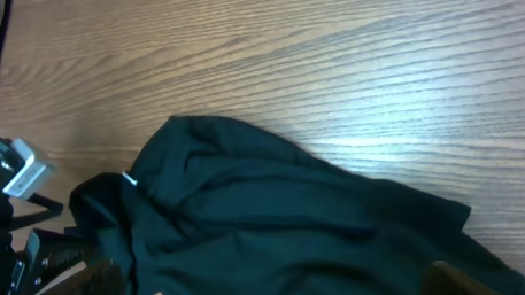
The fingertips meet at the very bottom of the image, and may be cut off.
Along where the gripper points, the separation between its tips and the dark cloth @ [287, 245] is 23.2 centimeters.
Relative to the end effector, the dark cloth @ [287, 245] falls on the right.
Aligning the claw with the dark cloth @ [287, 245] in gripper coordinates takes 1.7 centimeters to the right and 18.0 centimeters down.
